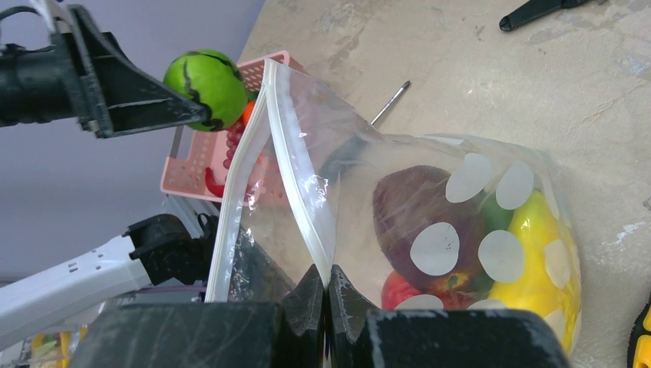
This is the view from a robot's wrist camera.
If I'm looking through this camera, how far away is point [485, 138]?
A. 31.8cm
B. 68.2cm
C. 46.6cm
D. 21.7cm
A
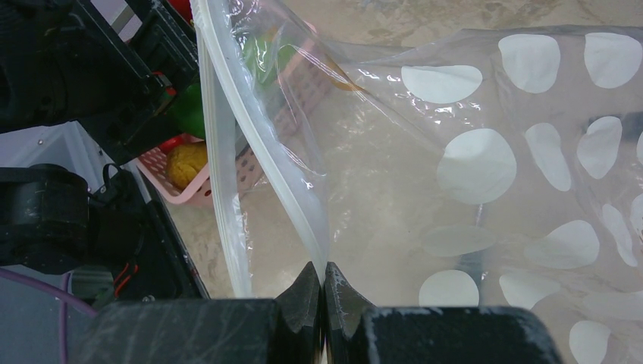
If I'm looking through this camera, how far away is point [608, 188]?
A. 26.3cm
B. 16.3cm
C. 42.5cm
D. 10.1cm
A
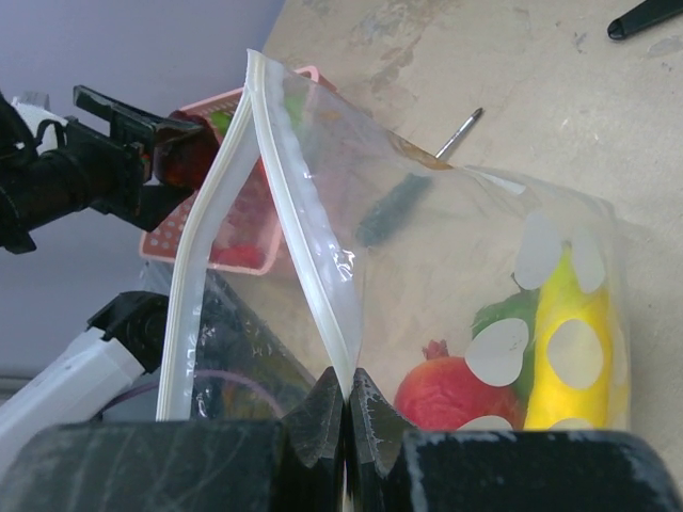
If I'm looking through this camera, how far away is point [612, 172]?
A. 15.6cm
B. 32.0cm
B
